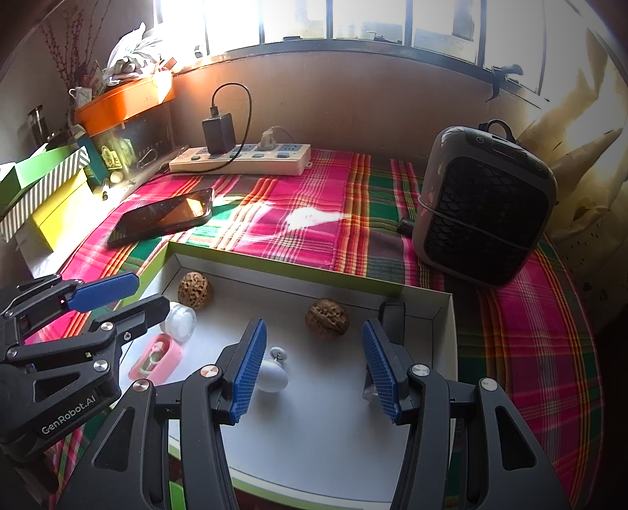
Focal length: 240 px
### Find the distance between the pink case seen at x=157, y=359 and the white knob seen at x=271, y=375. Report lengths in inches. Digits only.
3.4

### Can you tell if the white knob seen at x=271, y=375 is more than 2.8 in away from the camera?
yes

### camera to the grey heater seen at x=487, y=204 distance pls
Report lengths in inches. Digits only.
5.7

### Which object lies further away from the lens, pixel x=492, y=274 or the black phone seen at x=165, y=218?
black phone seen at x=165, y=218

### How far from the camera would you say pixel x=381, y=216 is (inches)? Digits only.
10.7

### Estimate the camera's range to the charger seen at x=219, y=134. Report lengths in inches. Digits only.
13.3

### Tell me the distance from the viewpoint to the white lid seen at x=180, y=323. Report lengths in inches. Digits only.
5.9

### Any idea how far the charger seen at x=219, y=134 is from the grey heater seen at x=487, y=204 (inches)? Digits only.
14.8

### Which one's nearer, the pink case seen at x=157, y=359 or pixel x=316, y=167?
pink case seen at x=157, y=359

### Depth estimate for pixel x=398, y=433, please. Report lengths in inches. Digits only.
4.5

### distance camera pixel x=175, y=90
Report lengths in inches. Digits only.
16.5

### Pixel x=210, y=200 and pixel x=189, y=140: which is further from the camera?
pixel x=189, y=140

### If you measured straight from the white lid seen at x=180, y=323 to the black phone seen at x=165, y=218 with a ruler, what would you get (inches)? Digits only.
6.8

